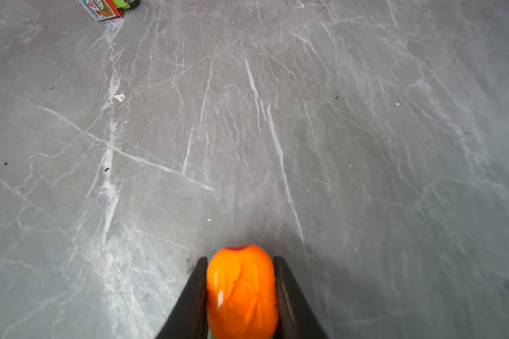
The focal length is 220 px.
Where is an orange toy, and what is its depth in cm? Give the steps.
Location: (241, 297)
Edges: (207, 298), (275, 292)
Apparent size = sqrt((275 - 207)^2 + (298 - 292)^2) = 68 px
True size ≈ 2.4 cm
Depth = focal length * true size / apparent size = 220 * 2.4 / 68 = 7.8 cm
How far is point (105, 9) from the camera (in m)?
0.17
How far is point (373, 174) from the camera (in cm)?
12.2
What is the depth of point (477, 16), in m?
0.16
